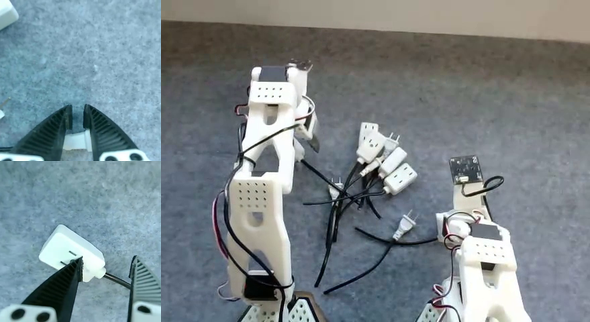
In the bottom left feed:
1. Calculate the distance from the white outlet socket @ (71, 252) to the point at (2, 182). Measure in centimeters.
About 6.8 centimeters.
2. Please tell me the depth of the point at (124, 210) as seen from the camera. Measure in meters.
About 0.109 meters.
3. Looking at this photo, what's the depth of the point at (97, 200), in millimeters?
About 107 millimeters.
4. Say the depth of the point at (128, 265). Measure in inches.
About 5.3 inches.
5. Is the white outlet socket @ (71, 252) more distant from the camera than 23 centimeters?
No.
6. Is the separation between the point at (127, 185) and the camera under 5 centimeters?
No.
